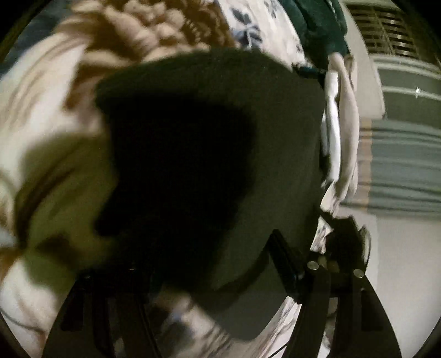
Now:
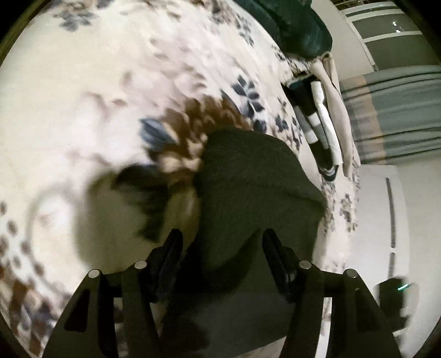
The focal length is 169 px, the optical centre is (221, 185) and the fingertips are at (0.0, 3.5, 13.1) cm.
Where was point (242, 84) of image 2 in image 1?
[246, 19]
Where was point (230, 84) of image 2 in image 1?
[230, 6]
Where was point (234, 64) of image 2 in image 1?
[245, 5]
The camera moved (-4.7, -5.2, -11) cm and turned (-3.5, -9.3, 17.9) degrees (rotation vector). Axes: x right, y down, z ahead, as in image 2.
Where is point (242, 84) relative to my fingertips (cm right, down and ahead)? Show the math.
Same point in image 1: (246, 19)
Lens distortion: too large to triangulate
Estimated depth: about 21.9 cm
Right of the camera: about 3.3 cm
Down from the camera: about -15.3 cm
Offset = (right, down, depth) - fingertips = (3.3, -15.3, 21.9) - (0.0, 3.5, 13.1) = (3.3, -18.8, 8.8) cm
Between the fingers? no
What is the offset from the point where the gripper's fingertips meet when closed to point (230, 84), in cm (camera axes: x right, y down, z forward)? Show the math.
Same point in image 1: (230, 6)
Lens distortion: too large to triangulate
Estimated depth: about 20.0 cm
Right of the camera: about 1.3 cm
Down from the camera: about -13.8 cm
Offset = (right, down, depth) - fingertips = (1.3, -13.8, 20.0) - (0.0, 3.5, 13.1) = (1.3, -17.3, 6.9) cm
Between the fingers? no
